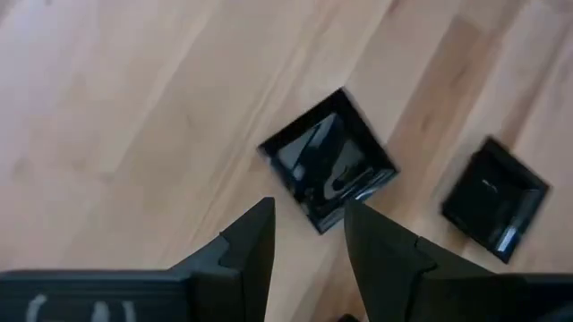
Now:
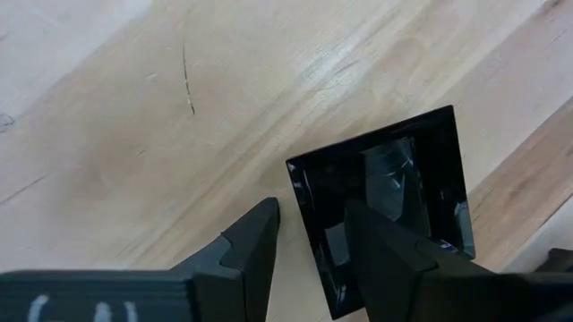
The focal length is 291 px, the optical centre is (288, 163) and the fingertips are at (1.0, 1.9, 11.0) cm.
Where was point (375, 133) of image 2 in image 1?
[307, 117]
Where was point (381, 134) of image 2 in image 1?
[313, 117]
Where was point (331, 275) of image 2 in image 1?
[314, 215]
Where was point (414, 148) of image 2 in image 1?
[339, 119]
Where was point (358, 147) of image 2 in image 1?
[301, 129]
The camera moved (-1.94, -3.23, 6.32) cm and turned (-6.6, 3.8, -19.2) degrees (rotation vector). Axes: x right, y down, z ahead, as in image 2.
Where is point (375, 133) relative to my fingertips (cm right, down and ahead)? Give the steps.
In image 1: (307, 117)
Lens distortion: small
With the camera's turn undone = (307, 117) rotated by (6.6, -3.8, 19.2) degrees = (308, 89)
Shift in x = 308 − 375 = -67 px
Pixels from centre = 308 − 288 = 20 px
Depth = (focal length × move right − pixels from centre × move ahead) ÷ shift = (291 × (-1.94) − 20 × 6.32) ÷ (-67) = (-564.54 − 126.4) ÷ (-67) = -690.94 ÷ (-67) = 10.3 cm
Right of the camera = (x − centre x) × depth ÷ focal length = (375 − 288) × 10.3 ÷ 291 = 3.1 cm
Down from the camera = (y − centre y) × depth ÷ focal length = (133 − 163) × 10.3 ÷ 291 = -1.1 cm
Offset = (right, down, depth) − fingertips = (3.1, -1.1, 10.3) − (1.0, 1.9, 11.0) = (2.1, -3.0, -0.7) cm
If I closed now, would that point be between the fingertips? no
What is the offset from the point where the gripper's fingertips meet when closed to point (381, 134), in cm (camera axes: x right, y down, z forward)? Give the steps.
In image 1: (313, 117)
Lens distortion: small
With the camera's turn undone = (313, 117) rotated by (6.6, -3.8, 19.2) degrees = (314, 91)
Shift in x = 314 − 381 = -67 px
Pixels from centre = 314 − 288 = 26 px
Depth = (focal length × move right − pixels from centre × move ahead) ÷ shift = (291 × (-1.94) − 26 × 6.32) ÷ (-67) = (-564.54 − 164.32) ÷ (-67) = -728.86 ÷ (-67) = 10.9 cm
Right of the camera = (x − centre x) × depth ÷ focal length = (381 − 288) × 10.9 ÷ 291 = 3.5 cm
Down from the camera = (y − centre y) × depth ÷ focal length = (134 − 163) × 10.9 ÷ 291 = -1.1 cm
Offset = (right, down, depth) − fingertips = (3.5, -1.1, 10.9) − (1.0, 1.9, 11.0) = (2.5, -3.0, -0.1) cm
If I closed now, would that point be between the fingertips? no
